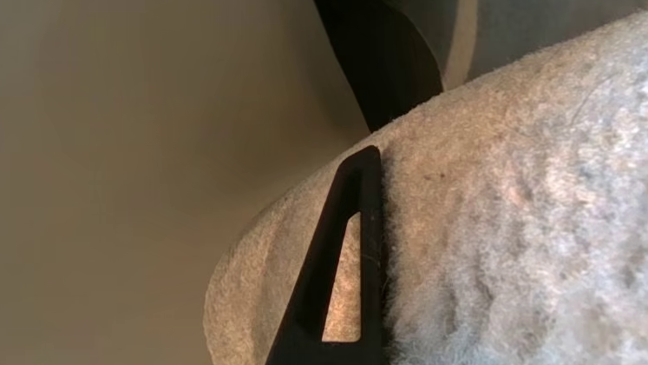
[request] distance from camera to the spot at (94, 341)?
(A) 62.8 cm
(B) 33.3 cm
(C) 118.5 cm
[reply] B
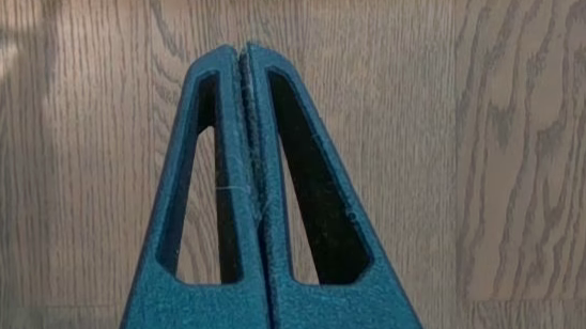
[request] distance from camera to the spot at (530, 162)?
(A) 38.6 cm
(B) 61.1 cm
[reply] B
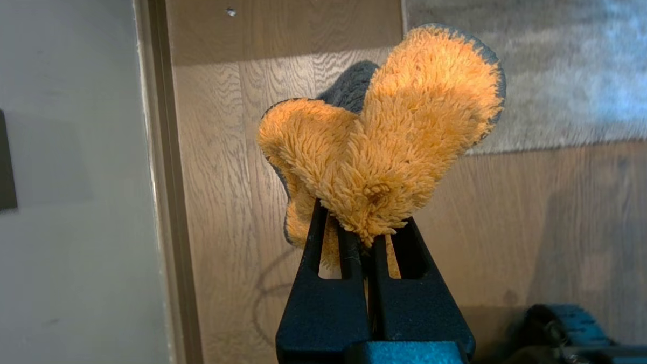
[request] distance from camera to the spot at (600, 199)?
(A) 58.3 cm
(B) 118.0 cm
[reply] A
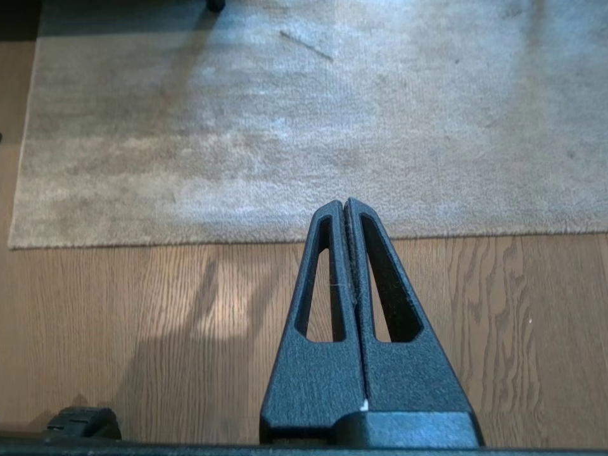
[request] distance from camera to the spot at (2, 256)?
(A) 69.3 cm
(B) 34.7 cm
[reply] A
